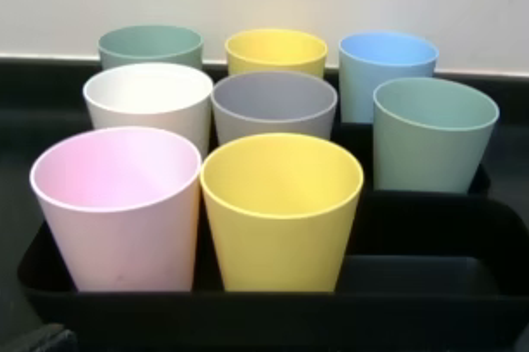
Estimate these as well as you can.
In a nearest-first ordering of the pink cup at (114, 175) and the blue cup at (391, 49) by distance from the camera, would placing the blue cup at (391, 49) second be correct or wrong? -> correct
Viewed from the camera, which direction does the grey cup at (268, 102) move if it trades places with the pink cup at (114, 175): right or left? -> left
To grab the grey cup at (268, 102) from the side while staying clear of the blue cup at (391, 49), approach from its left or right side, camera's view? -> left
